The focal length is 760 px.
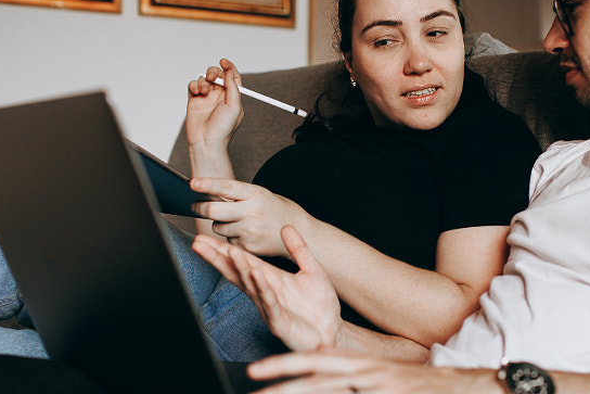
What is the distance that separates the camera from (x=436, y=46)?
1340mm

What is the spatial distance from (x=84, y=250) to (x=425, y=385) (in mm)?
350

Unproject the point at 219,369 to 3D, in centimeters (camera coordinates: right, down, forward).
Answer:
(-6, 14, 62)

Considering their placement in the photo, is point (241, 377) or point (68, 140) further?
point (241, 377)

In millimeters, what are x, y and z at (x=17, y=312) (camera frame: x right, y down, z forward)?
(-477, 200, 1372)

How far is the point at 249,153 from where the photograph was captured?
2.05 meters

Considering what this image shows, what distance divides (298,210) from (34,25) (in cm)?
238

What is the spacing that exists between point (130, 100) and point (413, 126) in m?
2.20

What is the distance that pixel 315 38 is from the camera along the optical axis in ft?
12.4

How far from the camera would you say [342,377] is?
2.30 feet

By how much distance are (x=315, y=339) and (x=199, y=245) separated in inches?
7.9

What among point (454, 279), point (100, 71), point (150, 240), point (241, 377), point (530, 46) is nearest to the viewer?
point (150, 240)

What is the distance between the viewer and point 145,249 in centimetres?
65

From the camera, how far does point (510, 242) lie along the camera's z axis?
1.08 m

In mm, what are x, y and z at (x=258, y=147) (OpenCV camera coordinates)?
(-93, -132, 2024)

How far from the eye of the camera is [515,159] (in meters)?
1.19

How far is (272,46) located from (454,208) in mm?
2541

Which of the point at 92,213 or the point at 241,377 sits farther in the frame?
the point at 241,377

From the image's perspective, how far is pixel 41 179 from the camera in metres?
0.75

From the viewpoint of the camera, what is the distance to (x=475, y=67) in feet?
5.02

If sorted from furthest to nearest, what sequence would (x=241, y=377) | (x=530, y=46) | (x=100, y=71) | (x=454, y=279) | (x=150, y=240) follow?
(x=530, y=46), (x=100, y=71), (x=454, y=279), (x=241, y=377), (x=150, y=240)

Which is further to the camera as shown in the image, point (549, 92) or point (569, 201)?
point (549, 92)

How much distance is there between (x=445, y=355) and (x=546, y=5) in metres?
4.64
